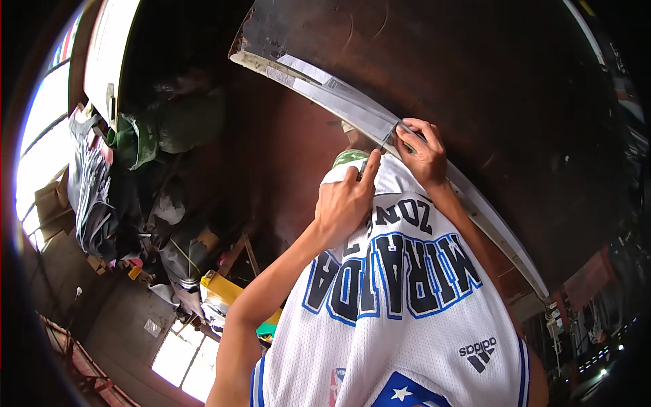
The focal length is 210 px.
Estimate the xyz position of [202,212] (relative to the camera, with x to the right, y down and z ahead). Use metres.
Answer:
(-1.071, 0.065, 1.409)

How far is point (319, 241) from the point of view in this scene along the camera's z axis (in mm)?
314

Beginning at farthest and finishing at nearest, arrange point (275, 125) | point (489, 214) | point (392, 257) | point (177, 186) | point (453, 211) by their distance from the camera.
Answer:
point (177, 186) → point (275, 125) → point (489, 214) → point (453, 211) → point (392, 257)

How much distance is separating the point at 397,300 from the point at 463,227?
0.234 meters

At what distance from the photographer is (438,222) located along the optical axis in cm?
30.9

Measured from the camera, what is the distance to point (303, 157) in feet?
4.501

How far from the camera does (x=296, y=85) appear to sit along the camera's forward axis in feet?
1.099

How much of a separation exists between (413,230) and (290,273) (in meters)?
0.190

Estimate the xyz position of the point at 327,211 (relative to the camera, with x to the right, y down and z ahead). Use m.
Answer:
(-0.015, 0.010, 0.312)

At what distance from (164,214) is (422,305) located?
2495mm

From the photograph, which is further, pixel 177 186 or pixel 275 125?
pixel 177 186

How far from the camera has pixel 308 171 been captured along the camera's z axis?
1.431 metres

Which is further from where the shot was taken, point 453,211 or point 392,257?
point 453,211

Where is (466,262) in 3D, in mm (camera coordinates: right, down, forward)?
(173, 77, 233)

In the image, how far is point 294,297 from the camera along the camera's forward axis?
0.240 m

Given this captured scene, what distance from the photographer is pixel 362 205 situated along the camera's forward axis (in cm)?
30.1

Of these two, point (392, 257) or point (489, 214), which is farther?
point (489, 214)

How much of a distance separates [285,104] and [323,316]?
1.230 metres

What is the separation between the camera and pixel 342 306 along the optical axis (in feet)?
0.681

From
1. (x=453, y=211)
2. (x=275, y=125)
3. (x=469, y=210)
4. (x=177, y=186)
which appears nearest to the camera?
(x=453, y=211)

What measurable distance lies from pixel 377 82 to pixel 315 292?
375mm

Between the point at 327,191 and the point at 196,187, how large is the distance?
152.5 centimetres

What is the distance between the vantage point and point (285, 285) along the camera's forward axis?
296 mm
